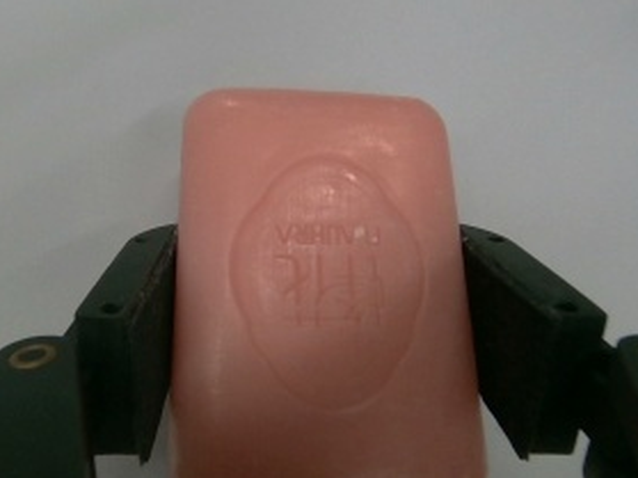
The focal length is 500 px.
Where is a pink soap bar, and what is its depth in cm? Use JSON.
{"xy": [325, 405], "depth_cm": 7.7}
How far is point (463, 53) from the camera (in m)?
0.134
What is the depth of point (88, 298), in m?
0.072
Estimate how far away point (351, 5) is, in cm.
13.6
